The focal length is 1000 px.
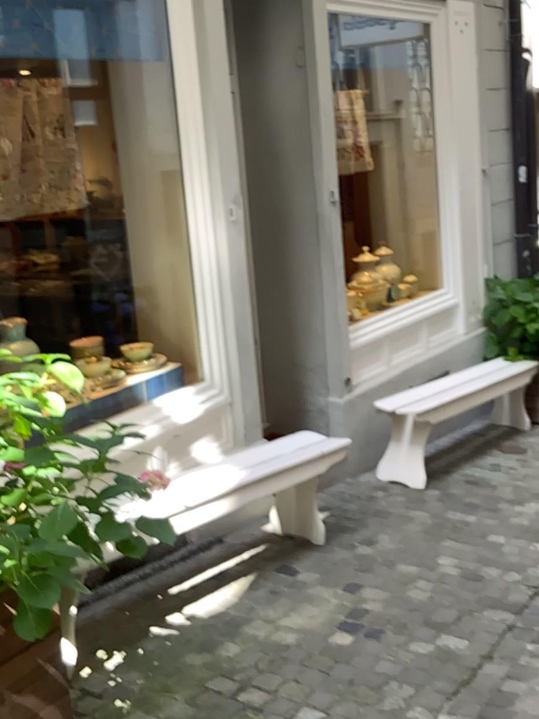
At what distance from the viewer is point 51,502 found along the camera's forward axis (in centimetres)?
253

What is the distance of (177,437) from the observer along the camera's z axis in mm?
4393

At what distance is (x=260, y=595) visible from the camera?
4.01m

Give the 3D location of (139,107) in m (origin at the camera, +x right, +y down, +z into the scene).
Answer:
(-0.60, -1.17, 4.62)

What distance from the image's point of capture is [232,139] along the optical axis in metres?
4.71

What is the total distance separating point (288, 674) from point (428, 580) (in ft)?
3.29

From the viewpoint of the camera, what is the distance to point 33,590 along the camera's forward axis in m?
2.25

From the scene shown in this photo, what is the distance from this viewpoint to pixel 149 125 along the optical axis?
460 cm

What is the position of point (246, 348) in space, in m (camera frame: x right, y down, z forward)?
(-0.11, -0.05, 4.80)

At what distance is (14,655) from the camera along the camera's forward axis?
267cm

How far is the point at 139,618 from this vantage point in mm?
3835

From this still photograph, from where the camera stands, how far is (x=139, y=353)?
482 centimetres

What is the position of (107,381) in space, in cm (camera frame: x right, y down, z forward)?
(-70, 9, 435)
